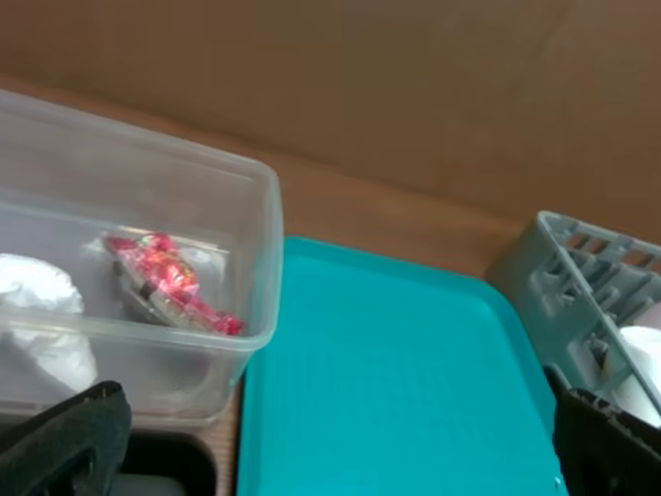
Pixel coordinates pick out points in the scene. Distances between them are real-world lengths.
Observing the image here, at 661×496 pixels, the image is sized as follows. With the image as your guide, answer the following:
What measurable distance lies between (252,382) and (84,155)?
22.0 cm

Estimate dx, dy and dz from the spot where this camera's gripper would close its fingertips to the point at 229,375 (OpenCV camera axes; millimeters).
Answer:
(-65, 45, 183)

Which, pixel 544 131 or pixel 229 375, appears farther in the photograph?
pixel 544 131

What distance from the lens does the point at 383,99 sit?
56.4 centimetres

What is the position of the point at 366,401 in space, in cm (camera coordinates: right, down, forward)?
(3.0, 12.6, 36.5)

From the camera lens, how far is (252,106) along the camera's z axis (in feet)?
1.83

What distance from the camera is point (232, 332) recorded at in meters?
0.31

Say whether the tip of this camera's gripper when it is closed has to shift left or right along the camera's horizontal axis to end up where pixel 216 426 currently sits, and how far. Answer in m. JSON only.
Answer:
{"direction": "left", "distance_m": 0.081}

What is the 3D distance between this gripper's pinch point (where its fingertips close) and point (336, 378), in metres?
0.29

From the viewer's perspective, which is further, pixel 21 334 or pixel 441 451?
pixel 441 451

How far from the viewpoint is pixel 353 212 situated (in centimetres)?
56.2

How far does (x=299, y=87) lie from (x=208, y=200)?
0.23 metres

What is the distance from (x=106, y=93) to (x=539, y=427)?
594 mm

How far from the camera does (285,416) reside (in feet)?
1.08

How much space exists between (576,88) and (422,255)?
30.0 cm

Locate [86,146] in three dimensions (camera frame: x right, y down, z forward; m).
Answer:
(-0.188, -0.078, 0.349)

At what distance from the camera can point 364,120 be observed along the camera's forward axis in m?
0.58

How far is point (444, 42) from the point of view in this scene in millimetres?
518

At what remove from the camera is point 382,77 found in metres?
0.54

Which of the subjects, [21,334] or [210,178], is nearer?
[21,334]

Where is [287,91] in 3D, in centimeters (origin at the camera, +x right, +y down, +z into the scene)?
(-5.3, -19.1, 54.9)

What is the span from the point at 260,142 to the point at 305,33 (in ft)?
0.49

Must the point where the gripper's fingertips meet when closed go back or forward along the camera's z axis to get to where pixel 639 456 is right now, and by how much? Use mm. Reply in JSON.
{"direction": "back", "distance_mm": 27}

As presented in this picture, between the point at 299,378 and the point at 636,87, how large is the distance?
0.58m

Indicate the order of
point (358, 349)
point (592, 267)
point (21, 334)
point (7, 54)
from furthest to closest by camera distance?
point (592, 267)
point (7, 54)
point (358, 349)
point (21, 334)

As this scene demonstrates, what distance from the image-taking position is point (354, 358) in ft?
1.29

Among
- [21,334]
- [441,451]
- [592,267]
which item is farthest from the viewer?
[592,267]
